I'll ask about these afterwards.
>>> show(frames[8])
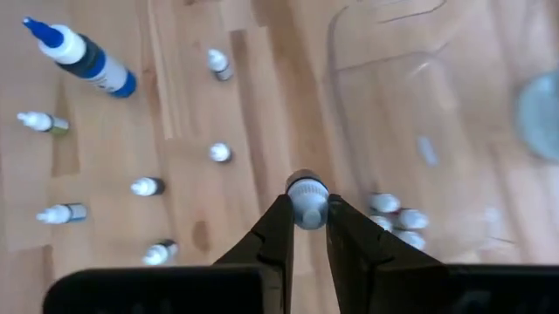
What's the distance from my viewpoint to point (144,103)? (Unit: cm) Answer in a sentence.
It's 31.1 cm away.

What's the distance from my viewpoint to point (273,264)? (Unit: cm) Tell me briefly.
5.8 cm.

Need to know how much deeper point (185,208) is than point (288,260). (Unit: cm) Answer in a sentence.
Point (185,208) is 23.1 cm farther back.

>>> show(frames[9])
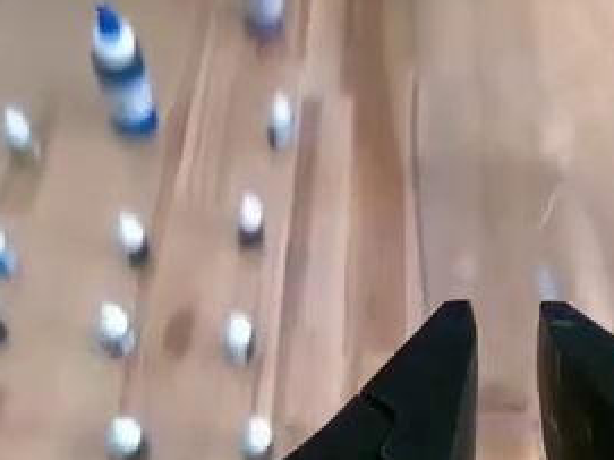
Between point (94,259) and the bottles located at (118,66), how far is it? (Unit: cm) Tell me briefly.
About 13.6 cm.

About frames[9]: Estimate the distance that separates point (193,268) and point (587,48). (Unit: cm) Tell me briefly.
About 42.2 cm.

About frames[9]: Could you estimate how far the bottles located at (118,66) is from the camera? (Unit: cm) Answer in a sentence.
Its depth is about 54.5 cm.

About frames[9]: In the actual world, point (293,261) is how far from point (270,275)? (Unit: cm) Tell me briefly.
Looks like 1.9 cm.

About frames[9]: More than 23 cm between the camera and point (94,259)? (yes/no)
yes

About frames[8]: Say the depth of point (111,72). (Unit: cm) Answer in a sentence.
The depth is 26.8 cm.

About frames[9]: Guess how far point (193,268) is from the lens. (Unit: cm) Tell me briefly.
Maybe 54.2 cm.

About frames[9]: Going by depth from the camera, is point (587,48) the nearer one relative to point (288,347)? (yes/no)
no

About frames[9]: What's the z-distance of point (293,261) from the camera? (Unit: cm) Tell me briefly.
Approximately 54.6 cm.

